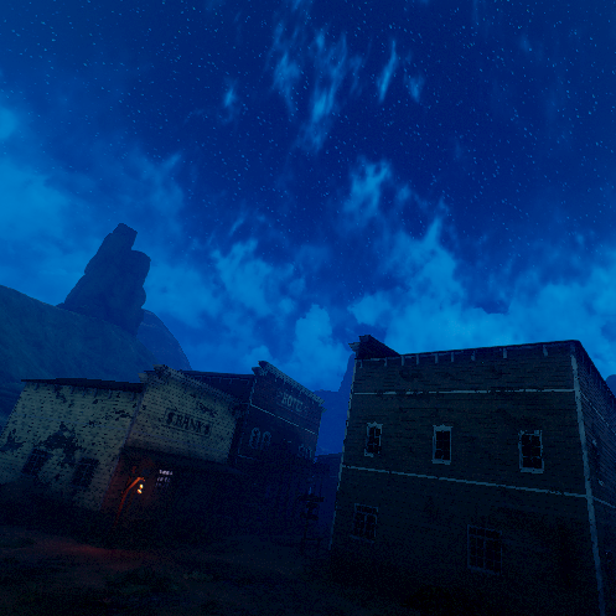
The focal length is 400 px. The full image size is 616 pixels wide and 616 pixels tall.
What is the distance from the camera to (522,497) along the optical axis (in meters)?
15.8

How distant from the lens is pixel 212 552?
21.8 metres

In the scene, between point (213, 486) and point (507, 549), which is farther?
point (213, 486)

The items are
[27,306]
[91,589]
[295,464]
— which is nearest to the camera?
[91,589]

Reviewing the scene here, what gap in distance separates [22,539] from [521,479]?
20871mm

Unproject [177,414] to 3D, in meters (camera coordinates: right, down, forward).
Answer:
(-8.16, 6.86, 26.73)

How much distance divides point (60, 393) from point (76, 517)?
7883mm

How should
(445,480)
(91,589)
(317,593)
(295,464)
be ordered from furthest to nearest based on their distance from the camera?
(295,464) → (445,480) → (317,593) → (91,589)

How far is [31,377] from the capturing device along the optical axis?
63.8 meters

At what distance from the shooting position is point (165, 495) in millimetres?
25921

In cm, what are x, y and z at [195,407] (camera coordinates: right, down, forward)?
(-748, 677, 2821)

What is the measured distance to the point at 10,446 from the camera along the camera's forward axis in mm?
26372

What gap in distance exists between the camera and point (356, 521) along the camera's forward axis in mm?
22630

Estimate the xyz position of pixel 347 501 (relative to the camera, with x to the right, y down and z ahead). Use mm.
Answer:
(2223, 10183, 21264)

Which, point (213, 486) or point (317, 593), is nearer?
point (317, 593)

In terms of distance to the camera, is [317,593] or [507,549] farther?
[317,593]

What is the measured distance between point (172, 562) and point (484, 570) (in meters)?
13.2

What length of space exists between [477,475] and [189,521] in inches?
693

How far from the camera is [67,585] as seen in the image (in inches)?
525

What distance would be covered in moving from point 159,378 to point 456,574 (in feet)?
60.3

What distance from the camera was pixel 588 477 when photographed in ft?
47.6

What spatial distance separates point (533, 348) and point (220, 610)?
51.7 feet

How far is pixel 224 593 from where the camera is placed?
49.4 feet
